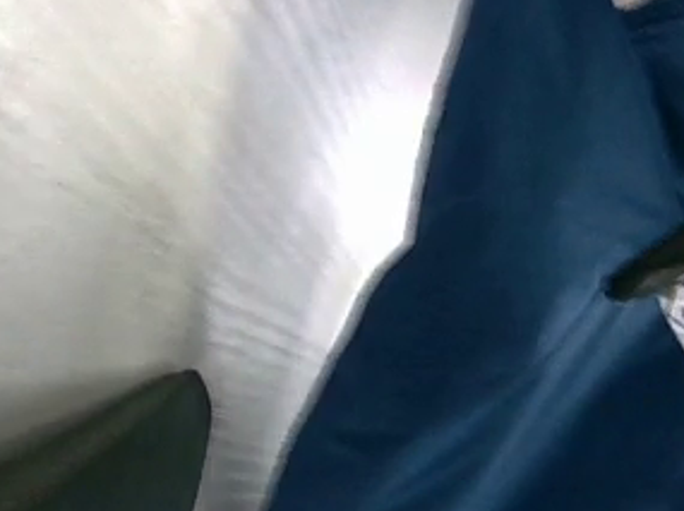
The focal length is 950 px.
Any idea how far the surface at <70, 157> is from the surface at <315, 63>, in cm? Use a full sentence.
The distance separating the surface at <70, 157> and the surface at <315, 63> is roughly 6.2 centimetres.
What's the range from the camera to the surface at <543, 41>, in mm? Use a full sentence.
Seen from the camera, the surface at <543, 41> lies at a depth of 132 millimetres.
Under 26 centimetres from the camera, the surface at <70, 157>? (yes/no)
Yes
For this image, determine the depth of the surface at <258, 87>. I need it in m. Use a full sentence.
In camera coordinates, the surface at <258, 87> has a depth of 0.149 metres.
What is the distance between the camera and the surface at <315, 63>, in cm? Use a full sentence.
Measured from the camera, the surface at <315, 63> is 16.5 centimetres away.
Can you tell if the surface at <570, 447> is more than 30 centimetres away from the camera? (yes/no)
No
